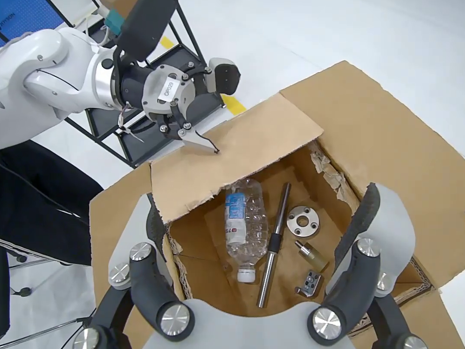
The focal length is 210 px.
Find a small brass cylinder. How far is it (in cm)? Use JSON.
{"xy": [313, 254], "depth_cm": 34.4}
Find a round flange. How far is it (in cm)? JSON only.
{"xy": [303, 220], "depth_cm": 37.6}
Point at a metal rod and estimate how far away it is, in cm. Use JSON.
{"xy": [275, 244], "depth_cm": 36.1}
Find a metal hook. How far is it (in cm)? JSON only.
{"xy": [311, 282], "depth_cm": 32.6}
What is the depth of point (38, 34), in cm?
23.0
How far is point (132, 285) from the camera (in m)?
0.073
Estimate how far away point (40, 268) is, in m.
1.253
